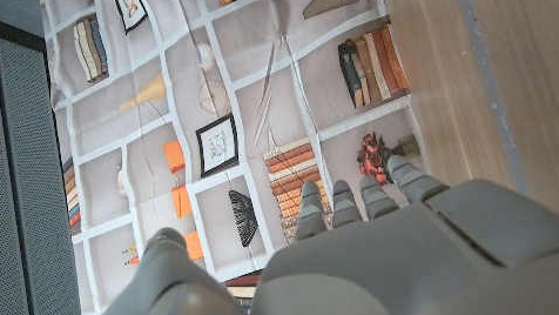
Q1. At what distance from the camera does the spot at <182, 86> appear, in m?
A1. About 0.613 metres from the camera.

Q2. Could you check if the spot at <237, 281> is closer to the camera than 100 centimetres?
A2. yep

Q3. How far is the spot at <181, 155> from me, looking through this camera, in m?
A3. Depth: 0.620 metres.

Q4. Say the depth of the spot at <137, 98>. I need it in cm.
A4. Looks like 66.3 centimetres.

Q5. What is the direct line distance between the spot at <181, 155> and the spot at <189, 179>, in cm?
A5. I get 5.5 centimetres.

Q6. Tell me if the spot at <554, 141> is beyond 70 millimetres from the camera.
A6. yep

